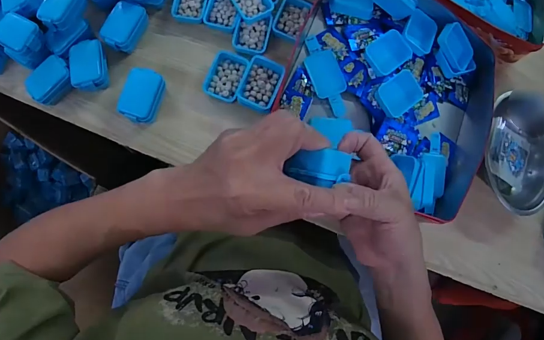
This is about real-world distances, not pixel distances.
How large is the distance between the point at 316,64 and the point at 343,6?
91 millimetres

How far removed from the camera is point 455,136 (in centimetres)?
46.1

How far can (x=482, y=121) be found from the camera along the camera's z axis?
426 millimetres

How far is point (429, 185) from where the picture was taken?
40.8 cm

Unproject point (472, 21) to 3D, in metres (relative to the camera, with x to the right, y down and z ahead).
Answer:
(0.276, -0.188, 0.408)

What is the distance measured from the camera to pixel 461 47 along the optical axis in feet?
1.401

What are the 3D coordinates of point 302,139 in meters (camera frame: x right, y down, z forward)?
(0.020, -0.020, 0.236)

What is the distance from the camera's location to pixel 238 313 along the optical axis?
0.286 m

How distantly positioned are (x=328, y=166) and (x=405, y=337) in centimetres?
20.7

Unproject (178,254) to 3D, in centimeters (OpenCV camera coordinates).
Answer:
(-11.0, 10.3, 42.4)

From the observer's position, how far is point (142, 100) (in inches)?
15.09

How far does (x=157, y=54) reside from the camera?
42.6 centimetres

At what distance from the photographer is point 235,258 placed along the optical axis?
403mm

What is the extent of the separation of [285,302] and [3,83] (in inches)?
17.81

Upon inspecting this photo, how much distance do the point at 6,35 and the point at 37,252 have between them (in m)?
0.266

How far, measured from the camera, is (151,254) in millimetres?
446

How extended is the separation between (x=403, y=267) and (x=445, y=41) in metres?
0.297

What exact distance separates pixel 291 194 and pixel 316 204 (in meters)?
0.018
